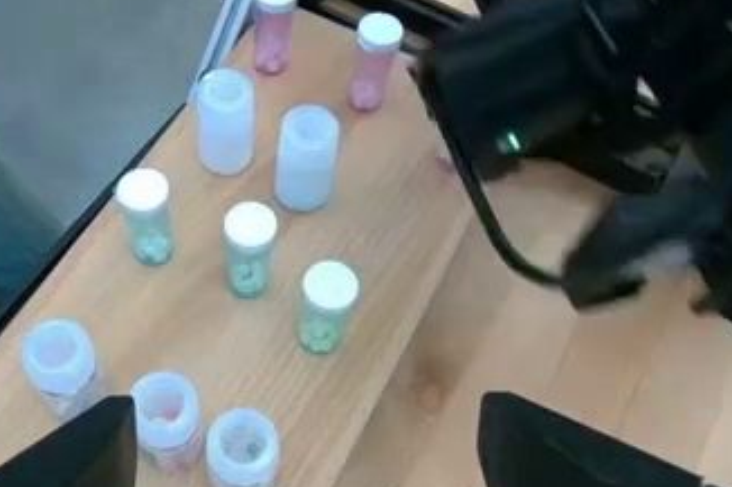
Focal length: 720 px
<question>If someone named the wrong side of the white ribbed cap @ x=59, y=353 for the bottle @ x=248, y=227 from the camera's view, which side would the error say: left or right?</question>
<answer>left</answer>
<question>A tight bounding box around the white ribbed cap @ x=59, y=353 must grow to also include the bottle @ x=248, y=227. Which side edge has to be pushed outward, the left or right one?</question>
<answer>right</answer>
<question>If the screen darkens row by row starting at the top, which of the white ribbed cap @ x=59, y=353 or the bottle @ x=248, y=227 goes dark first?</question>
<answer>the bottle</answer>
